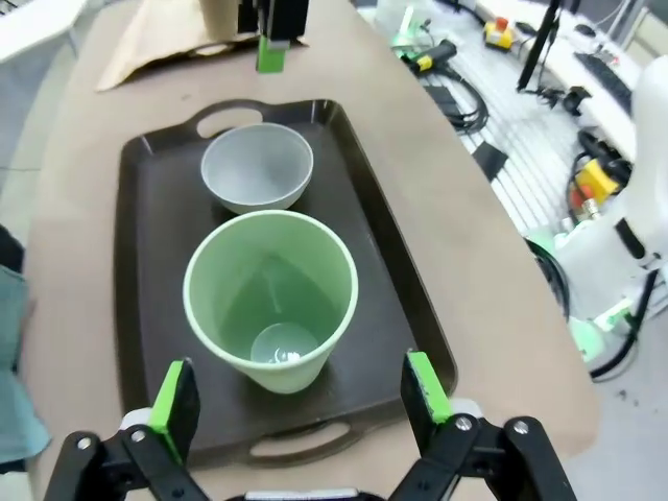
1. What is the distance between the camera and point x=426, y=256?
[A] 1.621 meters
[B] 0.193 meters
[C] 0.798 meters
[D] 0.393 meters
[D] 0.393 meters
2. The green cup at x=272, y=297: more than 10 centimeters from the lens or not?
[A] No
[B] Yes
[B] Yes
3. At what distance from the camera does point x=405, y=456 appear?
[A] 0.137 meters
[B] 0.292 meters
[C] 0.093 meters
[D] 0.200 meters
[B] 0.292 meters
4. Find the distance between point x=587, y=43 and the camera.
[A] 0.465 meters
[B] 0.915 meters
[B] 0.915 meters
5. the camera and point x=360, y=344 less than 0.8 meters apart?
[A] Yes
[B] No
[A] Yes
